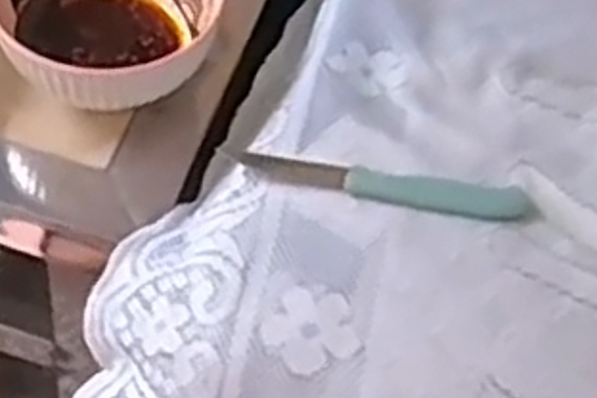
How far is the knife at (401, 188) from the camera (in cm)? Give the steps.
Edge pixels: (244, 168), (537, 210)
Real size across the view ≈ 13.8 cm
Apparent size = √((537 - 244)² + (210 - 168)²) = 296 px
Focal length ≈ 1120 px
Depth = focal length · real size / apparent size = 1120 · 13.8 / 296 = 52.2 cm
